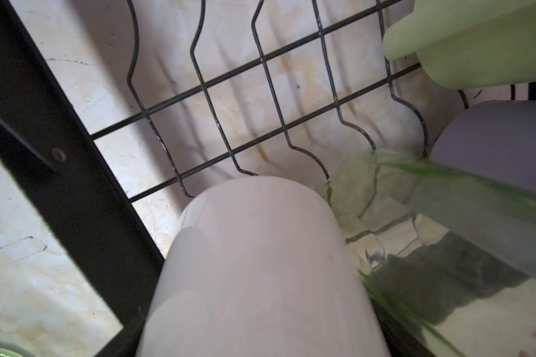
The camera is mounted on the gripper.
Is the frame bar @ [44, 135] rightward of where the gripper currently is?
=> nope
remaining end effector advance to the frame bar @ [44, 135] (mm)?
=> That'd be 27 mm.
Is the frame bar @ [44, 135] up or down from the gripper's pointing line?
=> Go up.
